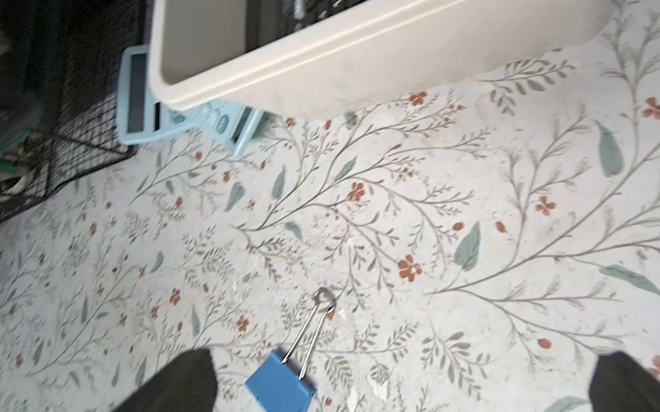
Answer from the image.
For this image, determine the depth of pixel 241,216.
0.442 metres
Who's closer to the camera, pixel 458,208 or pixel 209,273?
pixel 458,208
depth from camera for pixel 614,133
0.231 metres
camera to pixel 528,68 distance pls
0.267 metres
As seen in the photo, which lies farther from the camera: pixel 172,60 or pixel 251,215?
pixel 251,215
